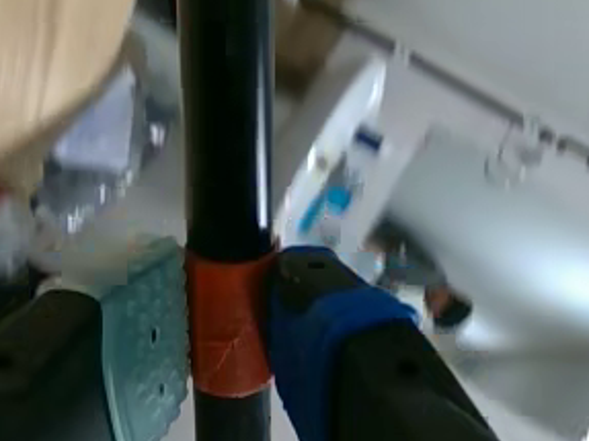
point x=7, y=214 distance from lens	182.0 centimeters
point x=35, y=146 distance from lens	180.4 centimeters
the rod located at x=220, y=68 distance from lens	9.3 centimeters
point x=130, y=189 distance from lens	236.2 centimeters
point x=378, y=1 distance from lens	237.5 centimeters
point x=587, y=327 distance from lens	230.7 centimeters
